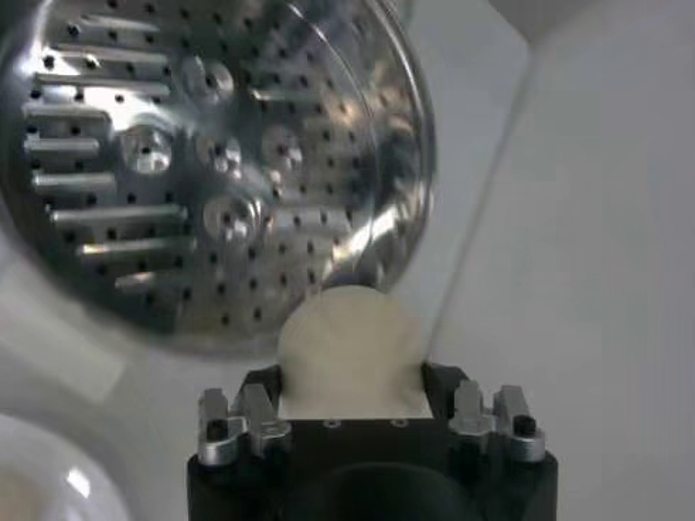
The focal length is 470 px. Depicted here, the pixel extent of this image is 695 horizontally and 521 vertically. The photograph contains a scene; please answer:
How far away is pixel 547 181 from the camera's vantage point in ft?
2.013

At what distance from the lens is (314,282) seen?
0.369m

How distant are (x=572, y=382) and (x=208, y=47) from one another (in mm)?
424

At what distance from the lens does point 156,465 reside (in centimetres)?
42.7

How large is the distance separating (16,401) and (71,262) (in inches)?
7.23

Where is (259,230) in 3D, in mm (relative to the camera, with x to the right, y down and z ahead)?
(-67, -23, 354)

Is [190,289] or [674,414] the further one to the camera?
[674,414]

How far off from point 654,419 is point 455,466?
12.28 inches

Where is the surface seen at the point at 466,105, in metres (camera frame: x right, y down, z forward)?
(0.170, -0.222, 0.679)

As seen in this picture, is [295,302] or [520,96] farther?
[520,96]

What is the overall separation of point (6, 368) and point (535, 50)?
845 millimetres

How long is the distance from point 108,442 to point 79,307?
23.1cm

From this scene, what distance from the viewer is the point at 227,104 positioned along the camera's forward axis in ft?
1.155

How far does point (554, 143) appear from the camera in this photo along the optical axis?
0.641 metres

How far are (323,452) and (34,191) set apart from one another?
0.833ft

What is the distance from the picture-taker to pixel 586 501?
36.9cm

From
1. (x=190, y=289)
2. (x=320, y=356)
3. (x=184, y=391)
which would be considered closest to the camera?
(x=320, y=356)

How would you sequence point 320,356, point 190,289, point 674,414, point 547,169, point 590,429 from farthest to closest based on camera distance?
point 547,169
point 590,429
point 674,414
point 190,289
point 320,356

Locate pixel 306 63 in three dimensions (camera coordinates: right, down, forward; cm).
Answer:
(-3.4, -16.3, 38.6)

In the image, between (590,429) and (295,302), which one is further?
(590,429)

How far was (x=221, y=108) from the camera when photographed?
349 millimetres

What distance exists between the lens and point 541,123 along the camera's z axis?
687 mm

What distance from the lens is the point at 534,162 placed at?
2.151ft
